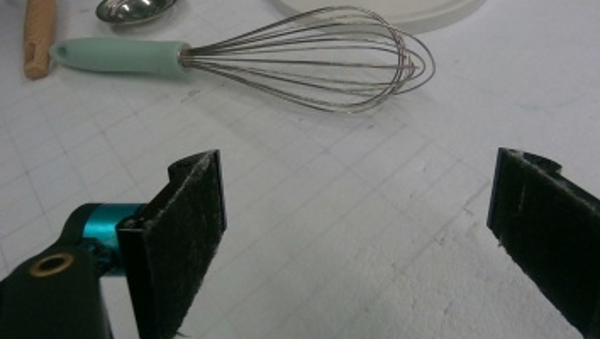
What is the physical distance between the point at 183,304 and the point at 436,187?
149 millimetres

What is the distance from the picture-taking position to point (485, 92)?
228mm

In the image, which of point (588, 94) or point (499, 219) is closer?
point (499, 219)

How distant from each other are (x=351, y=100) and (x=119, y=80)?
176 millimetres

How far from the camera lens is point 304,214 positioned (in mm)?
192

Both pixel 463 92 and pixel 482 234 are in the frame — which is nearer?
pixel 482 234

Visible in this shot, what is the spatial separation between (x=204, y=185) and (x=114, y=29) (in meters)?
0.303

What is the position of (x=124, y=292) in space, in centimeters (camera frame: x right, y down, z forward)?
(-8.2, 5.8, 17.9)

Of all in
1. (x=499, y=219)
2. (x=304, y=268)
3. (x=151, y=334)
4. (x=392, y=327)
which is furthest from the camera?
(x=304, y=268)

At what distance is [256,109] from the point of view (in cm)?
24.3

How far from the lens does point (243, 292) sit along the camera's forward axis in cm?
17.2

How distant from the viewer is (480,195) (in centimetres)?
18.5

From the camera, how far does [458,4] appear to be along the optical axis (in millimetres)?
272

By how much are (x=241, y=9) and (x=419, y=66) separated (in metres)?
0.169

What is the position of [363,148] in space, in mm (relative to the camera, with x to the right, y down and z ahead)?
(37, -12, 213)

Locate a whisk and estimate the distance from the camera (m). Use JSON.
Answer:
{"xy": [299, 58], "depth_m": 0.272}

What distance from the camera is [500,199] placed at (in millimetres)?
93

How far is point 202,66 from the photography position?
0.272 m
